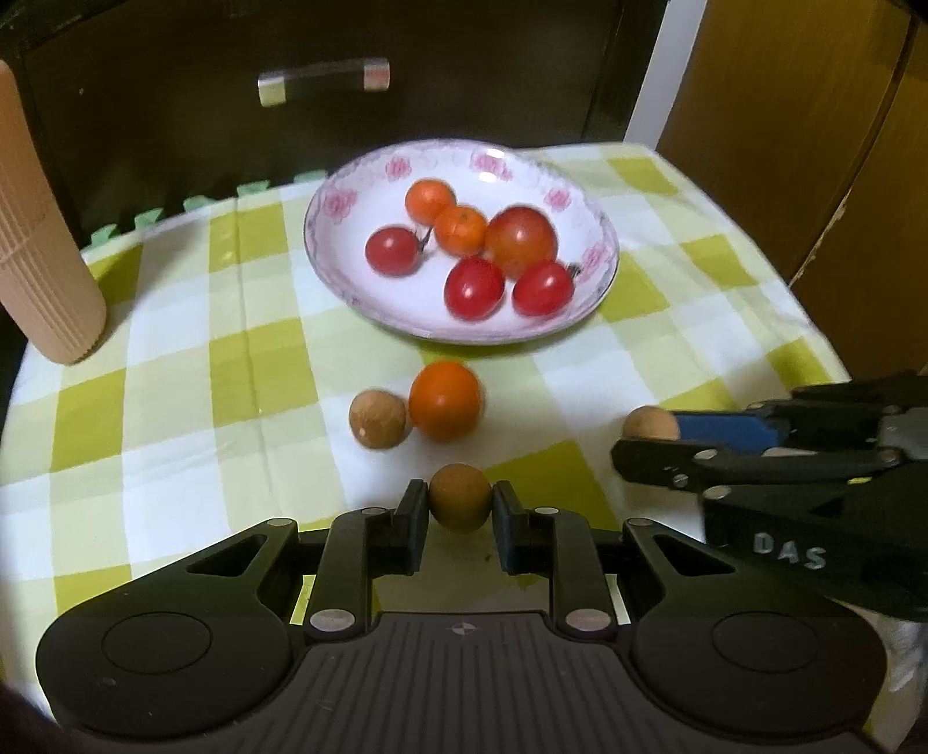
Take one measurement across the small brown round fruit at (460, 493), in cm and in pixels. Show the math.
Physical size ~ 2.4 cm
Edges: (460, 463), (460, 532)
Size in the image = 532 - 463 = 69 px
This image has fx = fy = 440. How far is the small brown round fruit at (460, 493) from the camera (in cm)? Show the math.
Distance = focal length * physical size / size in the image = 440 * 2.4 / 69 = 15.3 cm
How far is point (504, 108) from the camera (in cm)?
29.4
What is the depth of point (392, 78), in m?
0.247
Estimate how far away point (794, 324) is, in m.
0.265
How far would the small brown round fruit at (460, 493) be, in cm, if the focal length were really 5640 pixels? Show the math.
Distance = focal length * physical size / size in the image = 5640 * 2.4 / 69 = 196.2 cm
